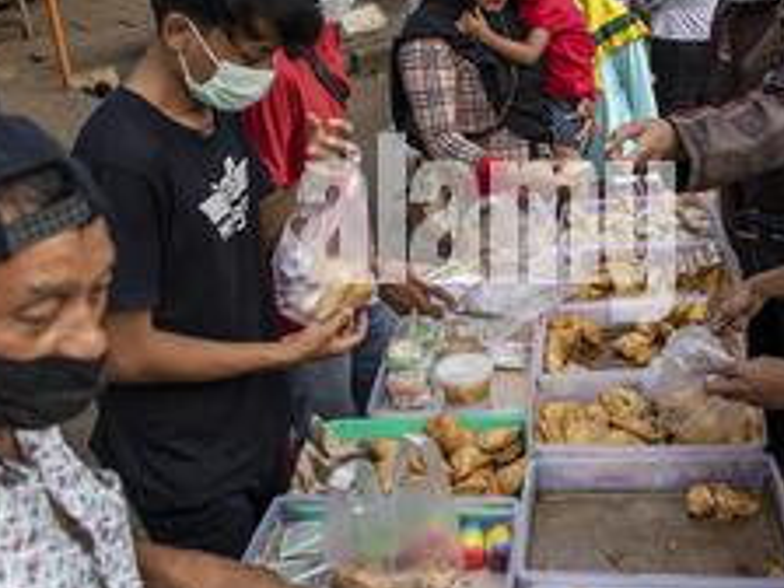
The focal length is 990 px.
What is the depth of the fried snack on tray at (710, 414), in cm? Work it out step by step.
Opposite edges: (658, 416), (762, 416)
True size ≈ 26.4 cm
Size in pixels = 762 − 658 = 104 px
Depth = focal length × true size ÷ size in pixels = 990 × 26.4 ÷ 104 = 251.3 cm
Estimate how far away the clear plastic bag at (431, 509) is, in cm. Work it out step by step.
Opposite edges: (422, 436), (429, 566)
True size ≈ 27.9 cm
Size in pixels = √((429 − 422)² + (566 − 436)²) = 130 px
Depth = focal length × true size ÷ size in pixels = 990 × 27.9 ÷ 130 = 212.5 cm
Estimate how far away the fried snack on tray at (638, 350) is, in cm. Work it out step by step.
Opposite edges: (611, 342), (663, 342)
True size ≈ 15.5 cm
Size in pixels = 663 − 611 = 52 px
Depth = focal length × true size ÷ size in pixels = 990 × 15.5 ÷ 52 = 295.1 cm
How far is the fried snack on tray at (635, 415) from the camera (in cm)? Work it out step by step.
Opposite edges: (619, 386), (644, 443)
True size ≈ 16.6 cm
Size in pixels = √((644 − 619)² + (443 − 386)²) = 62 px
Depth = focal length × true size ÷ size in pixels = 990 × 16.6 ÷ 62 = 265.1 cm
